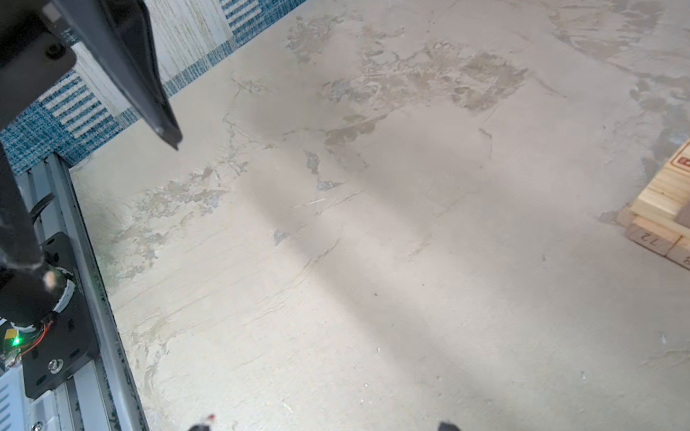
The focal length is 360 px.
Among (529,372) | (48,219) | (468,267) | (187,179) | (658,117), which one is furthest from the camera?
(48,219)

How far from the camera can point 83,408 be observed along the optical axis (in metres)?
0.292

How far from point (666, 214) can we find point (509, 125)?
0.158 m

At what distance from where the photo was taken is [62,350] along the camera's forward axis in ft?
1.051

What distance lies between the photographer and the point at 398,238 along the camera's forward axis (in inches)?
12.47

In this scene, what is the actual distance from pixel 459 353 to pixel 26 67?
27.9 cm

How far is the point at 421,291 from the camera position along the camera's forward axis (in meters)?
0.283

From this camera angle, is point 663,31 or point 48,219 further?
point 48,219

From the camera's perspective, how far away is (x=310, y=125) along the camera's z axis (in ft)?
1.453

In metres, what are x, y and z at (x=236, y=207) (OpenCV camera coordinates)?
(-0.121, -0.008, 0.391)

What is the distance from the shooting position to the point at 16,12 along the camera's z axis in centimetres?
13.6

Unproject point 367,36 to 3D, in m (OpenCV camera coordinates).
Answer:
(0.030, -0.234, 0.529)

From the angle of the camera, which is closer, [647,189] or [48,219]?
[647,189]

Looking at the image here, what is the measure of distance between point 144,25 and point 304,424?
0.237 meters

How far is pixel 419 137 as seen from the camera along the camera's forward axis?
0.384m

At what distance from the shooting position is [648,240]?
0.247 m

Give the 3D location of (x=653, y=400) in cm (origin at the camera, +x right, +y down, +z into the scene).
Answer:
(17.8, 10.1, 21.1)

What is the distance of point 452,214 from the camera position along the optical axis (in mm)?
318

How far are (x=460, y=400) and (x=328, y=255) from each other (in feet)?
0.500

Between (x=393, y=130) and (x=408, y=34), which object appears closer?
(x=393, y=130)

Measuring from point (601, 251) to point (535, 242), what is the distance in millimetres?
42

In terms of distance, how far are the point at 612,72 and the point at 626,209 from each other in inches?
6.36

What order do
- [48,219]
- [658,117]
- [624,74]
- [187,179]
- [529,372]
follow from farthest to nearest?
1. [48,219]
2. [187,179]
3. [624,74]
4. [658,117]
5. [529,372]
